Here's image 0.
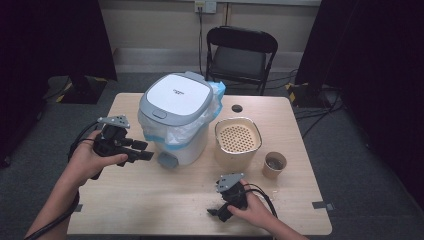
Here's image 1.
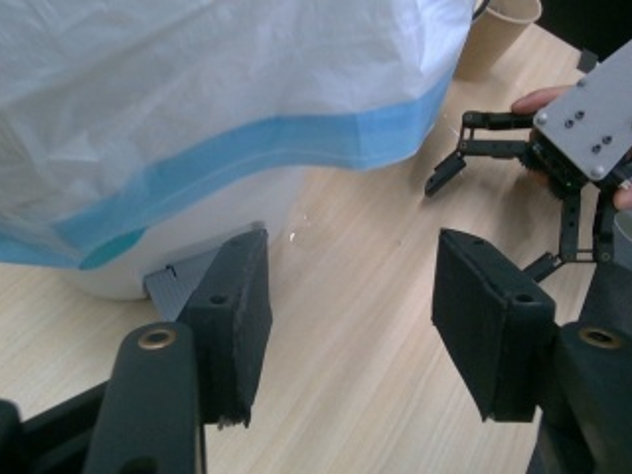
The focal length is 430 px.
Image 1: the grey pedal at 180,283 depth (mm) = 251
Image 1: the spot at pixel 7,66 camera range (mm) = 83
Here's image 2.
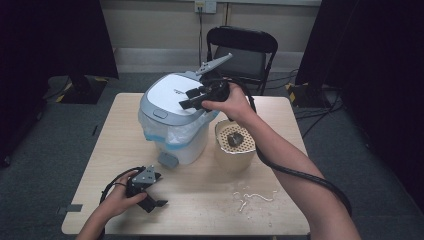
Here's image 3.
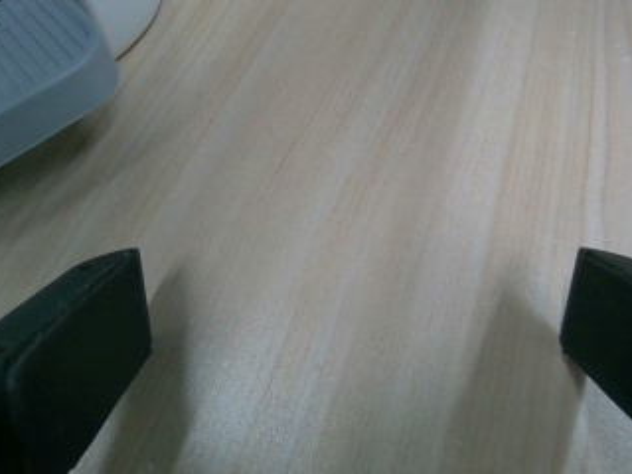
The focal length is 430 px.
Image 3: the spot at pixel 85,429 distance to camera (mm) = 68
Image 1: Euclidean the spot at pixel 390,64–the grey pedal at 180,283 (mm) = 183
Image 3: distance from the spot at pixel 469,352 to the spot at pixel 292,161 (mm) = 66
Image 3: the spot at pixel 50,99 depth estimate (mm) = 88
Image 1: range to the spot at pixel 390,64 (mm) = 117
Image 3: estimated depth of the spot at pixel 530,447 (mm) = 88
